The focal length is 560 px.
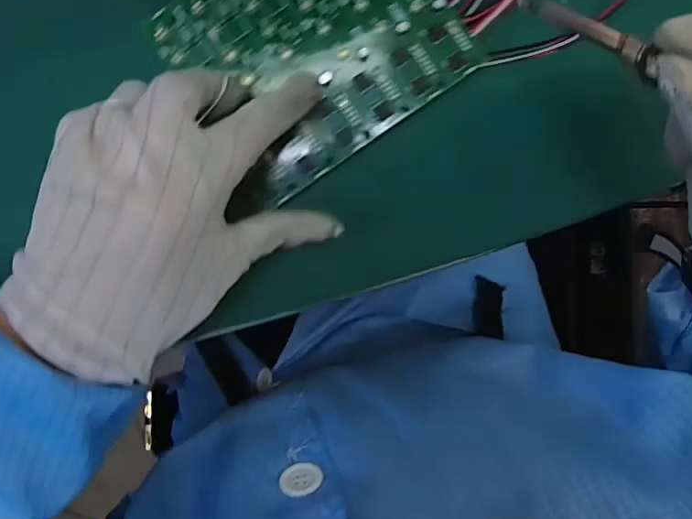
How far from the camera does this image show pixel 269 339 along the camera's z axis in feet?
1.466

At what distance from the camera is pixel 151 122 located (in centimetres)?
19.9

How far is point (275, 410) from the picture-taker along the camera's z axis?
0.984ft

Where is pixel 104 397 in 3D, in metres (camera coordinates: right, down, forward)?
(-0.095, 0.057, 0.205)

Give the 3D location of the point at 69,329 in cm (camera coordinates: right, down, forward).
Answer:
(-10.6, 2.9, 19.7)

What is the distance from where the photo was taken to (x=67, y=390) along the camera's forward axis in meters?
0.190

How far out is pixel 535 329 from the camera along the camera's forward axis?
0.470 meters

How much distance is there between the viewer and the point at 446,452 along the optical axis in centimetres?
24.9

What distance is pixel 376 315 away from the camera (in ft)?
1.465

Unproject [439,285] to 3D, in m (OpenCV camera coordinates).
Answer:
(0.077, 0.022, 0.460)

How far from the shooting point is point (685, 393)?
0.224m

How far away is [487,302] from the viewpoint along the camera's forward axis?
45.3 cm
